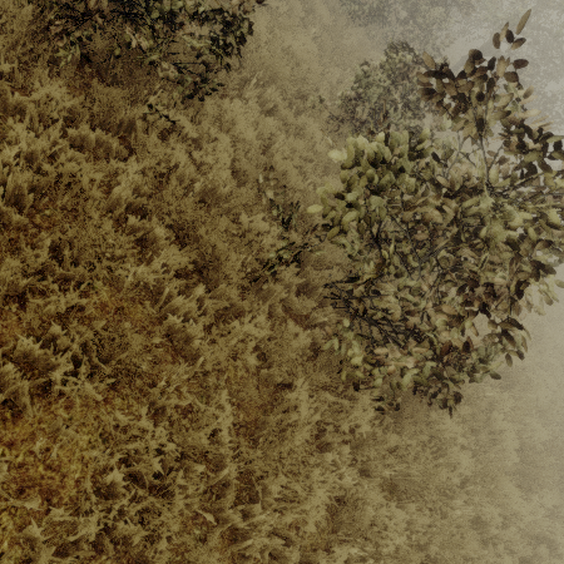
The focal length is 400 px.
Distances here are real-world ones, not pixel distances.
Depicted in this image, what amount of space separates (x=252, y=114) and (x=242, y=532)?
558cm

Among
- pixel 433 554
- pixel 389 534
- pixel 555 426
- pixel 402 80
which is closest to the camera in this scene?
pixel 389 534

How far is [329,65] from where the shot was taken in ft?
32.7

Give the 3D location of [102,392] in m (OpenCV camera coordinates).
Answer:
(-1.54, 0.95, 3.23)

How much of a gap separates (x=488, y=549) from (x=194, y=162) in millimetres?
6779

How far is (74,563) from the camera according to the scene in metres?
2.34

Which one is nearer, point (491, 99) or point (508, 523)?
point (491, 99)

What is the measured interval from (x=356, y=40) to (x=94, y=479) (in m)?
13.1

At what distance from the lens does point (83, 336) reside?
3.15 metres

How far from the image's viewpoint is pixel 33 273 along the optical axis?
3.18 m

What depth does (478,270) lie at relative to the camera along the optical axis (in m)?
3.94

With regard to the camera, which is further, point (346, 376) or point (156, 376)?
point (346, 376)

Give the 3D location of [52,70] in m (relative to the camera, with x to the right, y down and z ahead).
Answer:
(-2.57, -2.34, 4.44)

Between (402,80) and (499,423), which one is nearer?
(499,423)

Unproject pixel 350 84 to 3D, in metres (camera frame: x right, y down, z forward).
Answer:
(1.59, -4.74, 10.39)

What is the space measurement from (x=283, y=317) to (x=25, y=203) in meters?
3.20

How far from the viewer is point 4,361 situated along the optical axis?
112 inches

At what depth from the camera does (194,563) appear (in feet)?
10.1

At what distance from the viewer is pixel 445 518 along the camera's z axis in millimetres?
5337

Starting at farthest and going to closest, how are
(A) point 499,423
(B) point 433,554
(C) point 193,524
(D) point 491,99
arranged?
(A) point 499,423 > (B) point 433,554 > (D) point 491,99 > (C) point 193,524

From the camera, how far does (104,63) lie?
4.96 m

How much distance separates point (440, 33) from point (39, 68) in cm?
2608

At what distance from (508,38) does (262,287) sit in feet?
9.68
